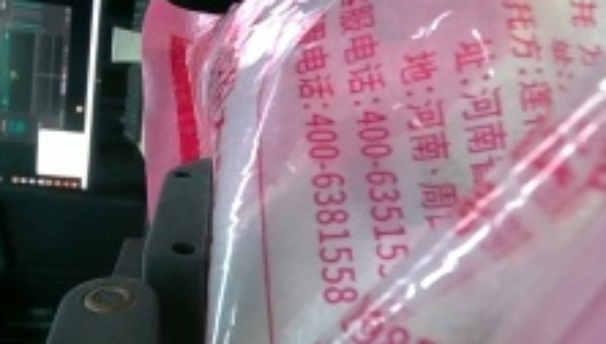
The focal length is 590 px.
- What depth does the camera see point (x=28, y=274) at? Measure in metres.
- 1.81 metres.
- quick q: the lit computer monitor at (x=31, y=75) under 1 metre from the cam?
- No.
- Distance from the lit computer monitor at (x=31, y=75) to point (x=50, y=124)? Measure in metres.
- 0.14 metres.
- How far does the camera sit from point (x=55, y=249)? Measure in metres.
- 1.81 metres.
